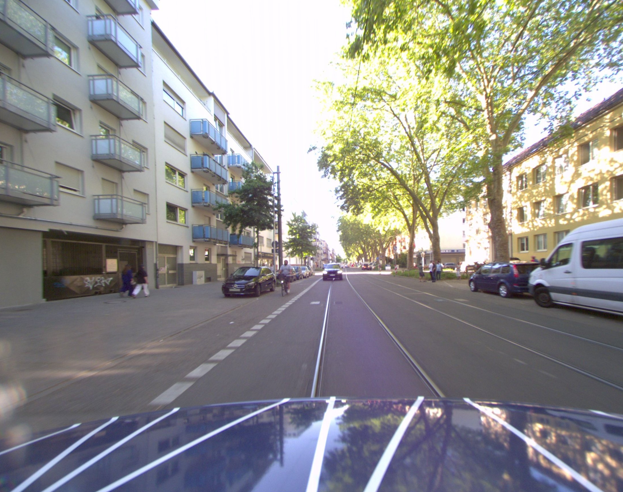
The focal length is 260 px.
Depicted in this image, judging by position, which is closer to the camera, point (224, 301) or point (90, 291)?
point (224, 301)

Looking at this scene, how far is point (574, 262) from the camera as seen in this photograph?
683 cm

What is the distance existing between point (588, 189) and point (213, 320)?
2949 centimetres

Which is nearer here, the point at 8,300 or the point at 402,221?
the point at 8,300

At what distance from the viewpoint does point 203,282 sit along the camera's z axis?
2197 centimetres

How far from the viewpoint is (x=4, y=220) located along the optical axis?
32.9 ft

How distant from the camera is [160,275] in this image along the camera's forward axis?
18.4 m

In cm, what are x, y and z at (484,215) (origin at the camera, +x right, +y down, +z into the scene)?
(2503, -439, 3598)

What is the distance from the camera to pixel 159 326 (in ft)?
25.0

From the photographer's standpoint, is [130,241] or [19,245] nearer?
[19,245]

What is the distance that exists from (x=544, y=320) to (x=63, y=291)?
18.4m

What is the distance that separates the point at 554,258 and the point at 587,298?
1629 millimetres

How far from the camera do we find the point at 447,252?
175 ft

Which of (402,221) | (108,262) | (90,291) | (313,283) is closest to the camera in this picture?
(90,291)

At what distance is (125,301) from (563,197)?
34.4m

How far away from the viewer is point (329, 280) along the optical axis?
2587 cm

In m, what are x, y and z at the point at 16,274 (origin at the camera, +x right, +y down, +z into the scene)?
(-10.77, 1.11, 10.50)

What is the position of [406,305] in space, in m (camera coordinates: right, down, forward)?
(3.90, 2.44, 10.19)

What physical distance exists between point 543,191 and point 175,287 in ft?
113

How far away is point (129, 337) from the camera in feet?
21.4

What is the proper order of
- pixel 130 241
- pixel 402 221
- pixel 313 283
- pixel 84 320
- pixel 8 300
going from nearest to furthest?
pixel 84 320 → pixel 8 300 → pixel 130 241 → pixel 313 283 → pixel 402 221

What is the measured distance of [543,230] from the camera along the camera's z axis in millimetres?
24446

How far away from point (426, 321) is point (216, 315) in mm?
6949
